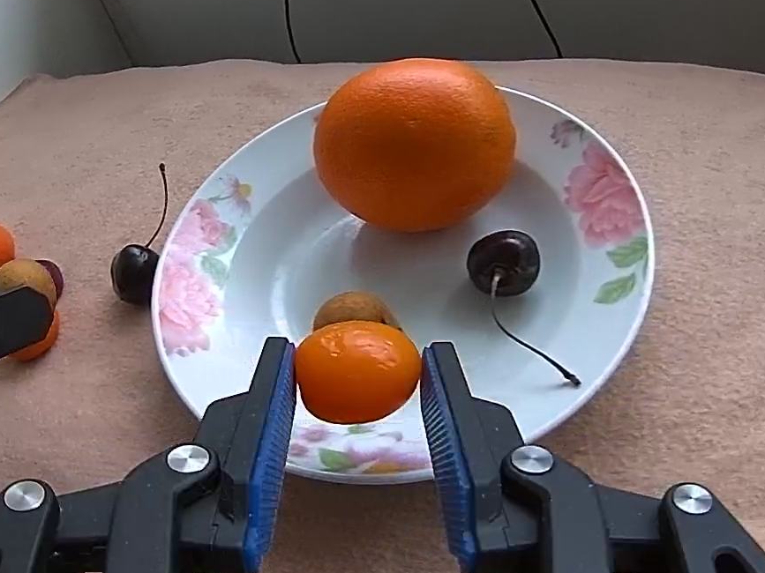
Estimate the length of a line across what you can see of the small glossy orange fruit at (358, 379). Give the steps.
Actual size ≈ 2.3 cm
Edges: (352, 321), (364, 423)
Apparent size = √((364 − 352)² + (423 − 321)²) = 103 px
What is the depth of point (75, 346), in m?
0.226
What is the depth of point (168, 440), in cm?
18.0
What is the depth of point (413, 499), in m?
0.147
